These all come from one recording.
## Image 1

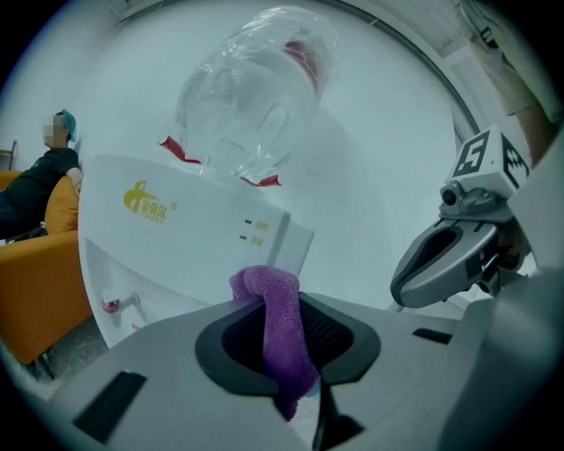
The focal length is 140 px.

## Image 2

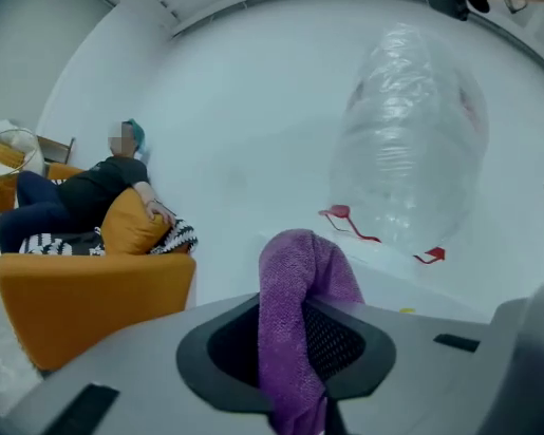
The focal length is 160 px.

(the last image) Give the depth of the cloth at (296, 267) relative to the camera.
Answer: 9.8 centimetres
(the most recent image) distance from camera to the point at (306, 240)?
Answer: 10.7 centimetres
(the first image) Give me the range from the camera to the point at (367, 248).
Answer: 52.9 centimetres
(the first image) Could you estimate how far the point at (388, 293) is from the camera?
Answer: 58.2 centimetres
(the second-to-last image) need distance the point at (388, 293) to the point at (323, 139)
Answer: 82.6 centimetres
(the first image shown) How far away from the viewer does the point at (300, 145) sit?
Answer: 44.7 centimetres
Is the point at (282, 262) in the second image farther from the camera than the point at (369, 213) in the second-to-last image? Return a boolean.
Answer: false
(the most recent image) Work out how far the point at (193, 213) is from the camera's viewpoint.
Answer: 63.6 centimetres
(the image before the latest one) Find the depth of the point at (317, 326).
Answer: 7.8 centimetres
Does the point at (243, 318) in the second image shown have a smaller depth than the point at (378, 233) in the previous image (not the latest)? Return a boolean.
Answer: true
